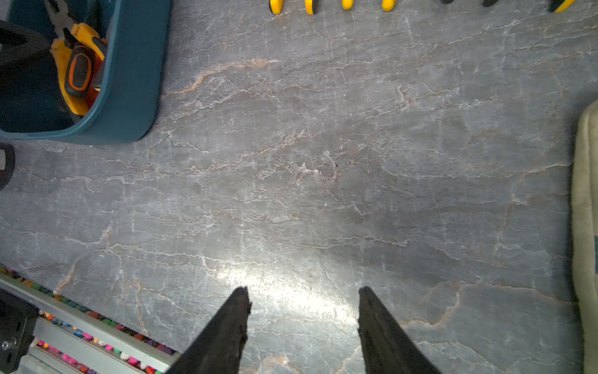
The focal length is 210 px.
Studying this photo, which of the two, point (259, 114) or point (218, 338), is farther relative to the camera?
point (259, 114)

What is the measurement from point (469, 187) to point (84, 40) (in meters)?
0.410

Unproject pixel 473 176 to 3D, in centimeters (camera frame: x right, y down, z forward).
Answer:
(14.5, -0.4, 17.5)

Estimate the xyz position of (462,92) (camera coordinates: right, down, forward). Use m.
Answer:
(0.143, -0.074, 0.185)

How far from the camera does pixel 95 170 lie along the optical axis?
267 millimetres

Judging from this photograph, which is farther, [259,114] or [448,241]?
[259,114]

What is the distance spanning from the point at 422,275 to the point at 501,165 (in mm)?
106

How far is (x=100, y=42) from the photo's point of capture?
0.225 meters

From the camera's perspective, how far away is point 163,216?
236 millimetres

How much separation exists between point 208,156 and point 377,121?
18.0cm

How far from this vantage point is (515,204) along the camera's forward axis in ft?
0.547

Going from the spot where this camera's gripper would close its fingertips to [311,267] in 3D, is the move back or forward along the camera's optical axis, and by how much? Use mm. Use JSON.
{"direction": "forward", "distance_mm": 99}

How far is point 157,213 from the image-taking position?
0.238 meters

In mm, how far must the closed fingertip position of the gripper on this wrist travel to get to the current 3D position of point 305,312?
113

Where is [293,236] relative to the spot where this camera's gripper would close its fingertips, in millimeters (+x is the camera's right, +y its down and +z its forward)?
(-7, -2, 106)

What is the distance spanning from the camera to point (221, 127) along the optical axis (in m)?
0.234

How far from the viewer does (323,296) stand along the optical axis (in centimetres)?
18.9

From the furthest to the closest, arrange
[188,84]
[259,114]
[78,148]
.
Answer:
[78,148], [188,84], [259,114]

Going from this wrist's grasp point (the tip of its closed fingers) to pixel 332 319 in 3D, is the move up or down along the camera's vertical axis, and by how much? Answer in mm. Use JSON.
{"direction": "down", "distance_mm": 63}

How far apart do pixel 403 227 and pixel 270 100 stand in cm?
17.4

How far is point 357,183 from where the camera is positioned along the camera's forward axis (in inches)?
7.67

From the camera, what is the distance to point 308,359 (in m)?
0.185

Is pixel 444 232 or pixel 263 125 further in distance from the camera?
pixel 263 125

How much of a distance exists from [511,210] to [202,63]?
335 mm

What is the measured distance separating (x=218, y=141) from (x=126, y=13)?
14.2 centimetres

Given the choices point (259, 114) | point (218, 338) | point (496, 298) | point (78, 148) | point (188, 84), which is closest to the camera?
point (218, 338)

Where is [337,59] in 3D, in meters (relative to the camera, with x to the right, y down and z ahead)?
(0.038, -0.116, 0.214)
